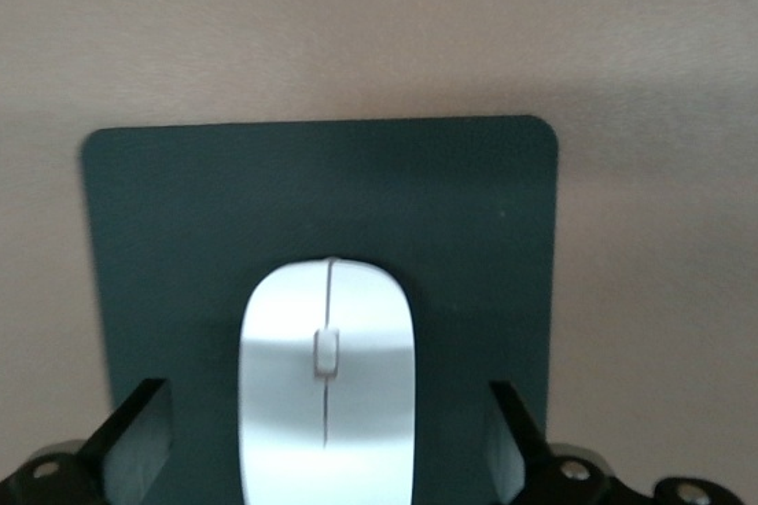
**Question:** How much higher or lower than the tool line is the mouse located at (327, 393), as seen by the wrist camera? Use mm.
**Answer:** 4 mm up

